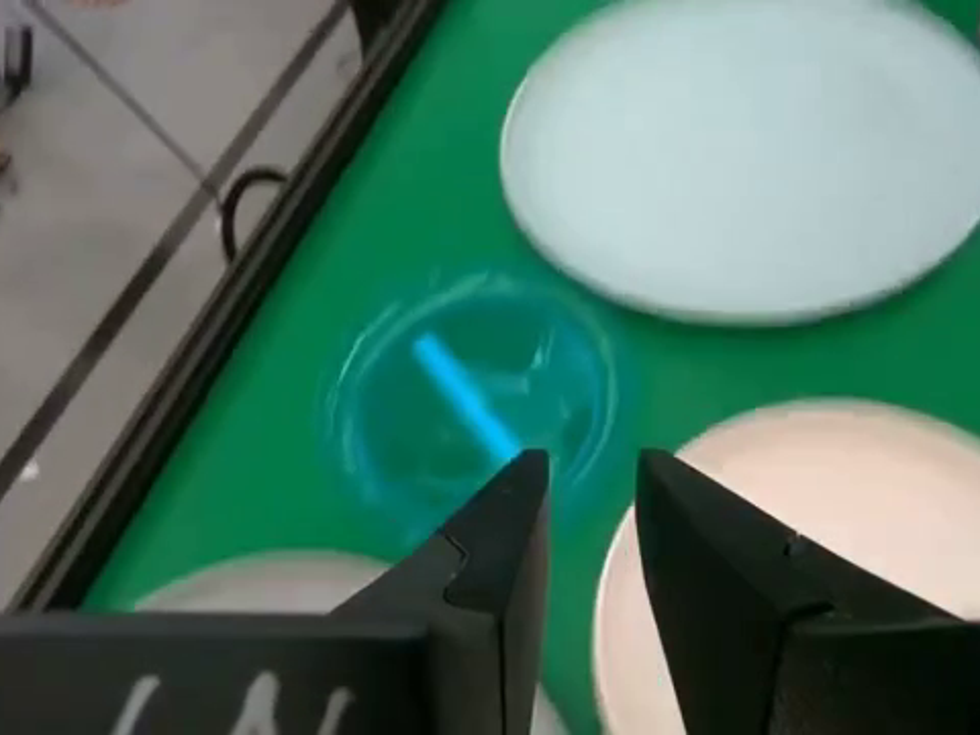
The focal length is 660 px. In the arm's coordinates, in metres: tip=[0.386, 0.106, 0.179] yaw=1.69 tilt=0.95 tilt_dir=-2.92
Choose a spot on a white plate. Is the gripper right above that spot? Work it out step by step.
White plate: pixel (756, 143)
Going straight down, the gripper lands at: (627, 672)
Gap right in the picture ≈ 0.095 m
Gap up in the picture ≈ 0.273 m
Picture right, in the arm's axes = (cos(yaw), sin(yaw)) = (cos(1.69), sin(1.69)) = (-0.119, 0.993)
Picture up, in the arm's axes = (-sin(yaw), cos(yaw)) = (-0.993, -0.119)
Move = gap right * picture right + gap up * picture up = 0.095 * (-0.119, 0.993) + 0.273 * (-0.993, -0.119) = (-0.282, 0.062) m
Target = tip + move = (0.386, 0.106) + (-0.282, 0.062) = (0.104, 0.168) m
Length of the move = sqrt((-0.282)^2 + 0.062^2) = 0.289 m
Lined up (within 0.02 m)? 0.289 >= 0.02, so no
